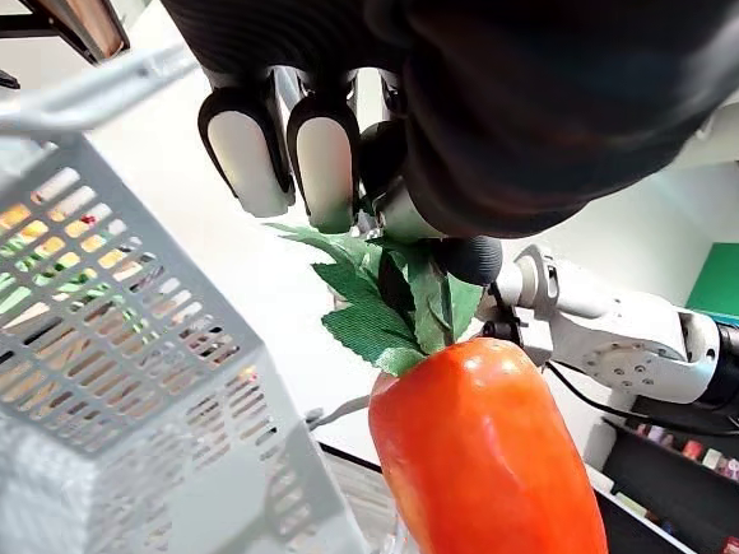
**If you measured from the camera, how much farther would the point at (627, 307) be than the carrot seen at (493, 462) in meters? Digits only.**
0.156

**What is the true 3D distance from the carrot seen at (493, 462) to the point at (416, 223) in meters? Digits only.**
0.067

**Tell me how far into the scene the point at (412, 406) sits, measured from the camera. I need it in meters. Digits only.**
0.110

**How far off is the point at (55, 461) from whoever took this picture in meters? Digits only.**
0.276

